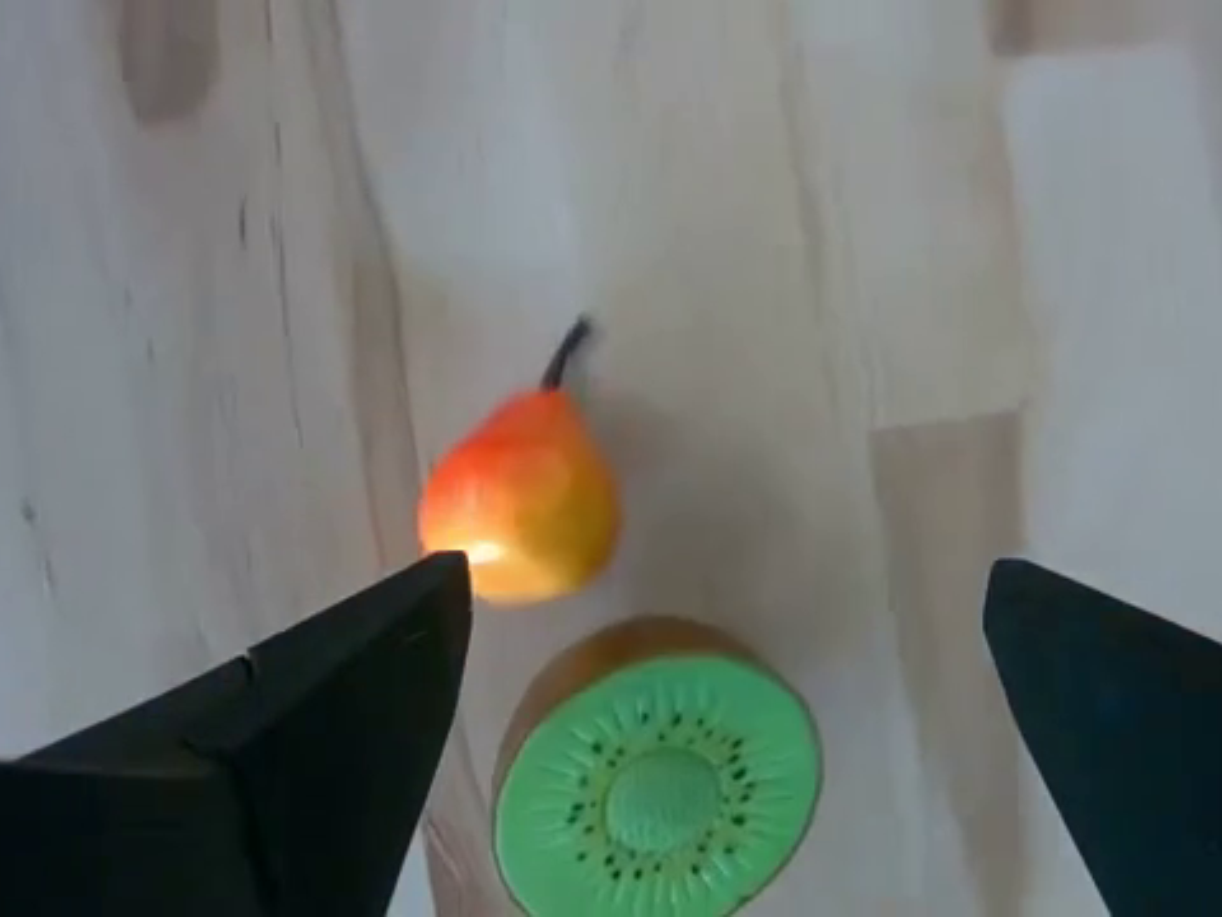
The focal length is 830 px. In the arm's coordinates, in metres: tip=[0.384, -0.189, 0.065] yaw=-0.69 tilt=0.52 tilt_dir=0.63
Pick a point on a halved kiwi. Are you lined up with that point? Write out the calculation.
Halved kiwi: pixel (660, 755)
Spot straight below the gripper: (680, 604)
Gap right in the picture ≈ -0.008 m
Gap up in the picture ≈ -0.021 m
Picture right, in the arm's axes = (cos(yaw), sin(yaw)) = (cos(-0.69), sin(-0.69)) = (0.771, -0.637)
Picture up, in the arm's axes = (-sin(yaw), cos(yaw)) = (0.637, 0.771)
Move = gap right × picture right + gap up × picture up = -0.008 × (0.771, -0.637) + (-0.021) × (0.637, 0.771) = (-0.020, -0.011) m
Target = tip + move = (0.384, -0.189) + (-0.020, -0.011) = (0.364, -0.200) m
Length of the move = √((-0.020)² + (-0.011)²) = 0.023 m
Lined up (within 0.02 m)? 0.023 ≥ 0.02, so no
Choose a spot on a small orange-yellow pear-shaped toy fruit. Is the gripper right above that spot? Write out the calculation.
Small orange-yellow pear-shaped toy fruit: pixel (518, 500)
Spot straight below the gripper: (680, 604)
Gap right in the picture ≈ -0.029 m
Gap up in the picture ≈ 0.016 m
Picture right, in the arm's axes = (cos(yaw), sin(yaw)) = (cos(-0.69), sin(-0.69)) = (0.771, -0.637)
Picture up, in the arm's axes = (-sin(yaw), cos(yaw)) = (0.637, 0.771)
Move = gap right × picture right + gap up × picture up = -0.029 × (0.771, -0.637) + 0.016 × (0.637, 0.771) = (-0.012, 0.031) m
Target = tip + move = (0.384, -0.189) + (-0.012, 0.031) = (0.372, -0.158) m
Length of the move = √((-0.012)² + 0.031²) = 0.033 m
Lined up (within 0.02 m)? 0.033 ≥ 0.02, so no
